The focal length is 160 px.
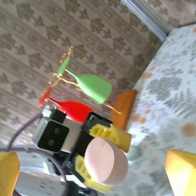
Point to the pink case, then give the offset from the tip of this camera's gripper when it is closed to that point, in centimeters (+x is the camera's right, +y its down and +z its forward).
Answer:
(107, 161), offset (1.3, 2.9, 6.8)

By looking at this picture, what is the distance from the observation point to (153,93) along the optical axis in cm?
62.1

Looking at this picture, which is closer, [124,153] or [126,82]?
[124,153]

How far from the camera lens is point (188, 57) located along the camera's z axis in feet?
1.863

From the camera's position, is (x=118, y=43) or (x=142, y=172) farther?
(x=118, y=43)

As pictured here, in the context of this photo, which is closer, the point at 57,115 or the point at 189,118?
the point at 57,115

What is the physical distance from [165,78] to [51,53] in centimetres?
48.1

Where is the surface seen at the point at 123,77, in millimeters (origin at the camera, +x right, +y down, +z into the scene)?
(127, -105, 820)

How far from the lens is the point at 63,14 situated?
0.670 metres

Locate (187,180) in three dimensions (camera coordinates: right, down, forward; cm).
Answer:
(4.2, 3.9, 7.6)

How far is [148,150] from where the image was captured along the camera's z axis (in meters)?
0.498

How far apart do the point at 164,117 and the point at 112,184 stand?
1.341 ft

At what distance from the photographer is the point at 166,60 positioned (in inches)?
25.98

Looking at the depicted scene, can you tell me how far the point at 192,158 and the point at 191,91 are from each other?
0.471 m

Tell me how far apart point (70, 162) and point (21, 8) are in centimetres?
64.9

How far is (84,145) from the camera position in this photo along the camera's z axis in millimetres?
247

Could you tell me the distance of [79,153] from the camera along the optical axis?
0.242m

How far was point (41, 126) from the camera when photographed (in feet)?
0.726
